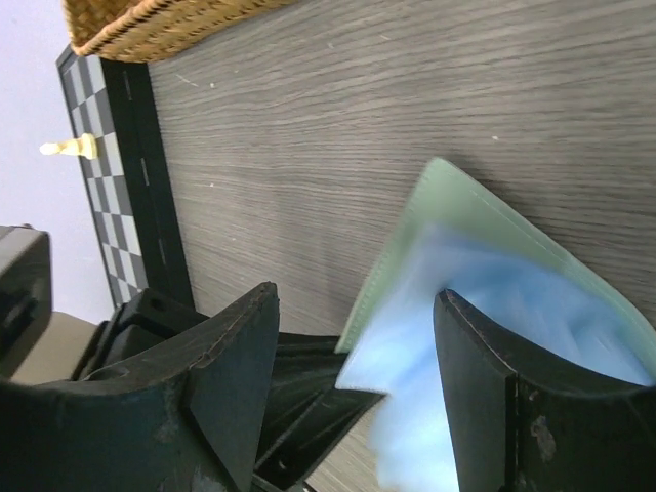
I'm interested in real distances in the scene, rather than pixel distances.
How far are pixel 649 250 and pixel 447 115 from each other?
8.3cm

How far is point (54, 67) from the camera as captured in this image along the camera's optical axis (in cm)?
54.1

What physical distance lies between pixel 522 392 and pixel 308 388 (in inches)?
5.34

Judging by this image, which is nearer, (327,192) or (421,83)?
(421,83)

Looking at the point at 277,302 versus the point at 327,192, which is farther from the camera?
the point at 327,192

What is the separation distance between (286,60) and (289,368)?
157 millimetres

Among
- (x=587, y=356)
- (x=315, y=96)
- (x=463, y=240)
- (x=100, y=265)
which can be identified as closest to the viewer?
(x=587, y=356)

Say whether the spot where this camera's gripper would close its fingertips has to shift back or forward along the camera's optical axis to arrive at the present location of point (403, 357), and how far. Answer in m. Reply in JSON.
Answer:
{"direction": "forward", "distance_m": 0.043}

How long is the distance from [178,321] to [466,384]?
0.443 feet

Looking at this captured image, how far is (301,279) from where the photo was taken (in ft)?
0.894

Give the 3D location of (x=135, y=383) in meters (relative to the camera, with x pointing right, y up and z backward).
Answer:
(-0.030, -0.021, -0.071)

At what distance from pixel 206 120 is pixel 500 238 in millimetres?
243

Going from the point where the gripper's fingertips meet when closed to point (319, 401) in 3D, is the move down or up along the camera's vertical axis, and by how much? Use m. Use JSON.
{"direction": "down", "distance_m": 0.050}

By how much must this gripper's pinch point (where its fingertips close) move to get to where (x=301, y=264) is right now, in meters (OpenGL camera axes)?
(-0.025, 0.006, -0.120)

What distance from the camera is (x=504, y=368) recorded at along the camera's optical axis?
0.259ft

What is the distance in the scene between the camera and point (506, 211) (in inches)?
5.87

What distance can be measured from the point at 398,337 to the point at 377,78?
11.2 centimetres

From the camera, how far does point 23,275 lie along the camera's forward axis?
16.0 centimetres

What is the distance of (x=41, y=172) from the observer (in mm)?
551

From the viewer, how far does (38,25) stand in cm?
52.6

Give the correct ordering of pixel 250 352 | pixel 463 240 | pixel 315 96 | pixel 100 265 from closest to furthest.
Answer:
pixel 250 352
pixel 463 240
pixel 315 96
pixel 100 265

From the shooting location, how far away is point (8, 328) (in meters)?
0.157

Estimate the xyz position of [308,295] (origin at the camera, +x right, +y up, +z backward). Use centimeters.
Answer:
(-1.2, -3.0, -27.1)

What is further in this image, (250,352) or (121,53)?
(121,53)

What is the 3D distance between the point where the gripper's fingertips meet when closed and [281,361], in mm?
61

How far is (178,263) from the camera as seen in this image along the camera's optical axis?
420 millimetres

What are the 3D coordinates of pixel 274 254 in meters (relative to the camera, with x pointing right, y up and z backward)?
(-0.034, -0.006, -0.293)
